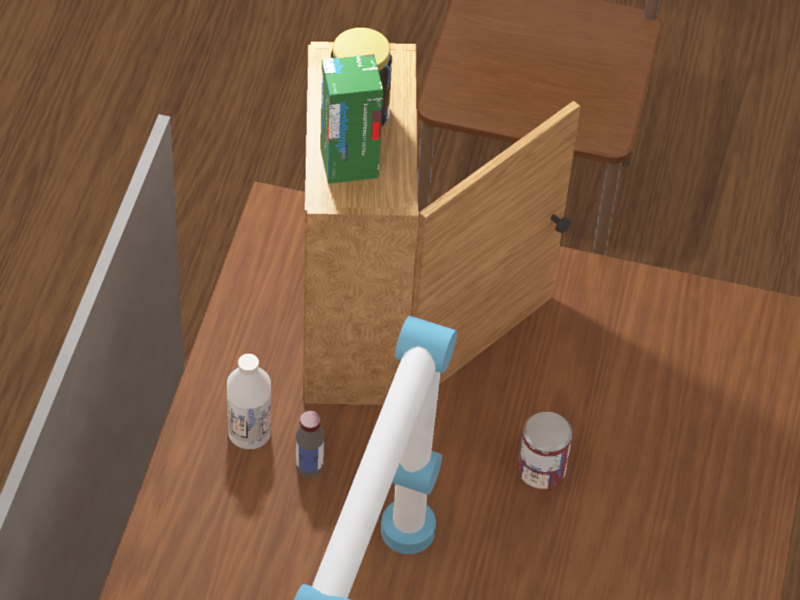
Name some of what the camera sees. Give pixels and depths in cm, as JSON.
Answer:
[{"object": "can", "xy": [544, 449], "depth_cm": 350.8}]

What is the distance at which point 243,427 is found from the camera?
3571 millimetres

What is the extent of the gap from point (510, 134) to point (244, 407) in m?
1.296

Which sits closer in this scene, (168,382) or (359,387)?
(359,387)

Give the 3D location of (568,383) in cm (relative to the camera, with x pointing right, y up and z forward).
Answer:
(26.7, -13.2, 371.7)

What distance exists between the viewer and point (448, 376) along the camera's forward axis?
12.168 ft

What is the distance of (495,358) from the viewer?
3.741 metres

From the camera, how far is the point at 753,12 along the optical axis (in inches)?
217.19

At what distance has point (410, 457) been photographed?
334.1 centimetres

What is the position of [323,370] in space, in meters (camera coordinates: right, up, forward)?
(-0.118, -0.108, 3.603)

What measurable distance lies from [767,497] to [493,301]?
518 mm

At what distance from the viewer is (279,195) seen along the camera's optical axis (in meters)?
3.930

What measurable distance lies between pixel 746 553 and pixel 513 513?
0.356m

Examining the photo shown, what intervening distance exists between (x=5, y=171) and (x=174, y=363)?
0.978 meters

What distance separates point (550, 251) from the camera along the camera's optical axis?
12.134 feet

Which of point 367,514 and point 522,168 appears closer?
point 367,514

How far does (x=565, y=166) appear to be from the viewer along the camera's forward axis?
3.543 meters

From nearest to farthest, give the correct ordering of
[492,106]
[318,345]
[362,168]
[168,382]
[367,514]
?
[367,514], [362,168], [318,345], [168,382], [492,106]
